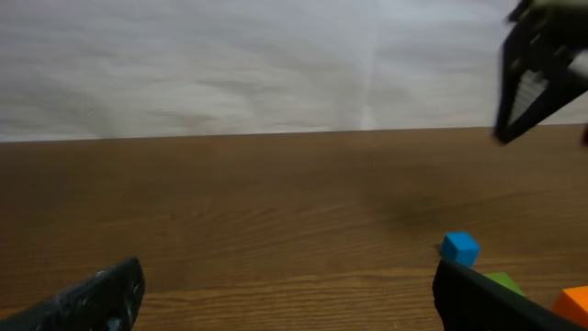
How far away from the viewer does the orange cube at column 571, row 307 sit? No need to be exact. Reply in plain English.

Close to 0.22 m.

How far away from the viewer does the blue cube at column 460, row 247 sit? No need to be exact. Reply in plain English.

Close to 0.32 m.

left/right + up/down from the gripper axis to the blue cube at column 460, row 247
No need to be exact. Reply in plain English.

Aligning the claw with the blue cube at column 460, row 247 in the gripper frame takes 0.18 m to the right and 0.15 m down.

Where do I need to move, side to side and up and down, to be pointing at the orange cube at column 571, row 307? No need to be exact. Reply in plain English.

0.20 m to the right and 0.12 m down in the gripper frame.

